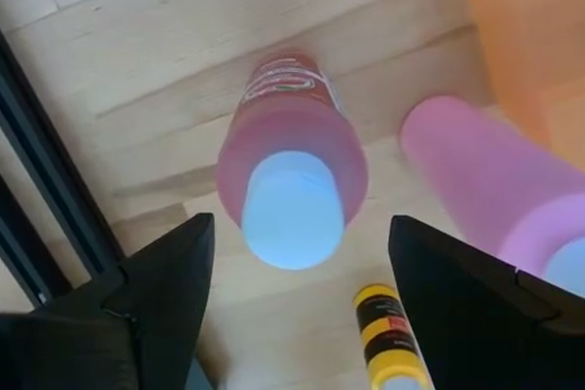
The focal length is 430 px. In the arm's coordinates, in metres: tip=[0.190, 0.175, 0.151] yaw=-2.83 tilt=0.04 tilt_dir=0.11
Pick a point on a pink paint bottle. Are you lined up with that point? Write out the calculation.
Pink paint bottle: pixel (291, 161)
Spot straight below the gripper: (300, 231)
Offset right in the picture ≈ -0.003 m
Offset up in the picture ≈ 0.015 m
Picture right, in the arm's axes = (cos(yaw), sin(yaw)) = (cos(-2.83), sin(-2.83)) = (-0.952, -0.307)
Picture up, in the arm's axes = (-sin(yaw), cos(yaw)) = (0.307, -0.952)
Move = offset right × picture right + offset up × picture up = -0.003 × (-0.952, -0.307) + 0.015 × (0.307, -0.952) = (0.007, -0.013) m
New position = tip + move = (0.190, 0.175) + (0.007, -0.013) = (0.197, 0.162) m
Length of the move = √(0.007² + (-0.013)²) = 0.015 m
Lined up (within 0.02 m)? 0.015 < 0.02, so yes
